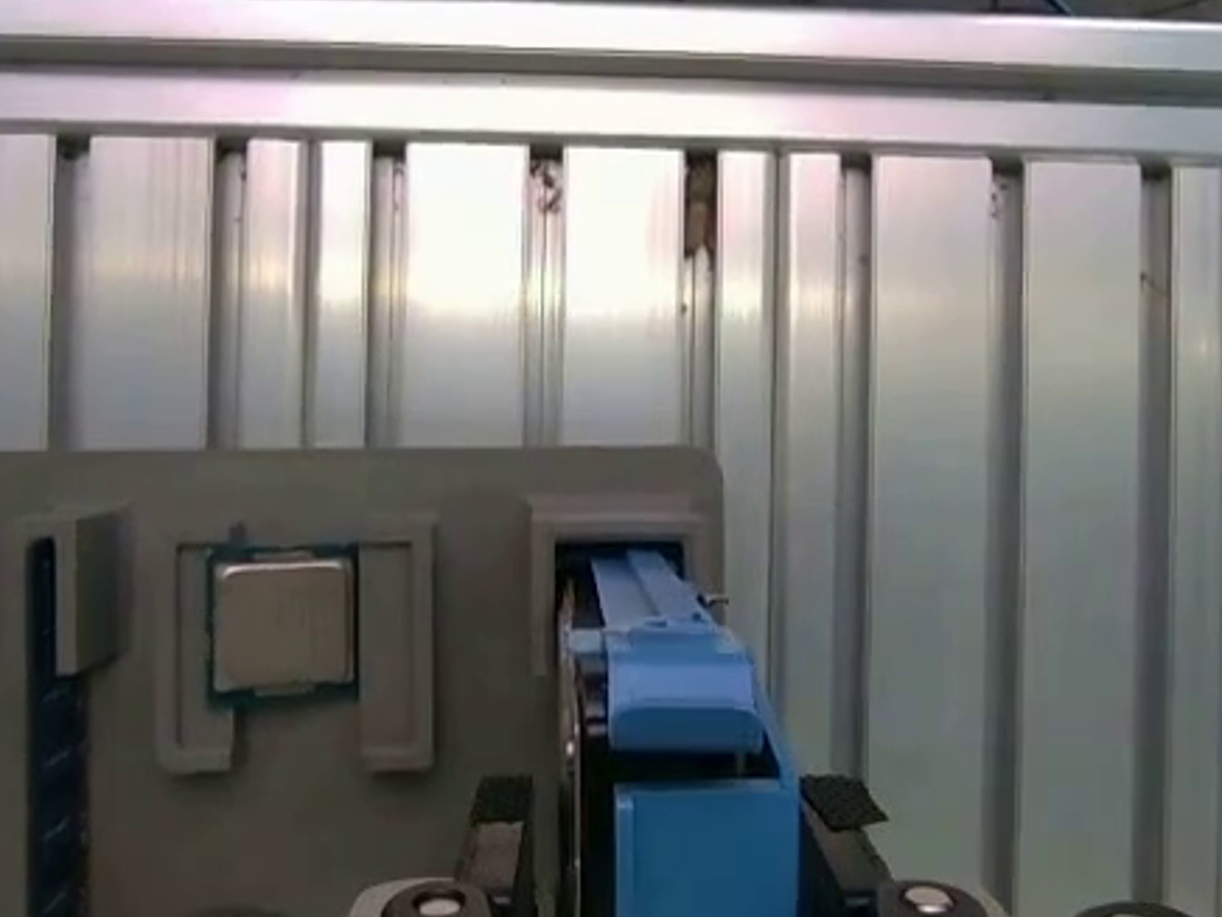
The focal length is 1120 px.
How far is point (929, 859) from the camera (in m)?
0.283
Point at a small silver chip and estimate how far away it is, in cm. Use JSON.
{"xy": [278, 607], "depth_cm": 26.1}
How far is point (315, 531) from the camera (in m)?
0.268
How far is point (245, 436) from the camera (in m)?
0.280
